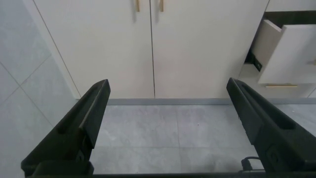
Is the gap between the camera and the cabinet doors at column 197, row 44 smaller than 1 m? Yep.
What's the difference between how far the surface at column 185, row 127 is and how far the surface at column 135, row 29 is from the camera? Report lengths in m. Looks like 0.276 m.
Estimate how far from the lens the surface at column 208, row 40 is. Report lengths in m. Close to 0.674 m.
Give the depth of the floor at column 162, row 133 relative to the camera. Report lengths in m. Approximately 0.897 m.
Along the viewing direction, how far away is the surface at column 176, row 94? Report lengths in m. About 0.898 m.
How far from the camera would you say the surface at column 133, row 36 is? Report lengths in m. Maybe 0.665 m.
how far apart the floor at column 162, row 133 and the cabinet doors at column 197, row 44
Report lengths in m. That's roughly 0.497 m.
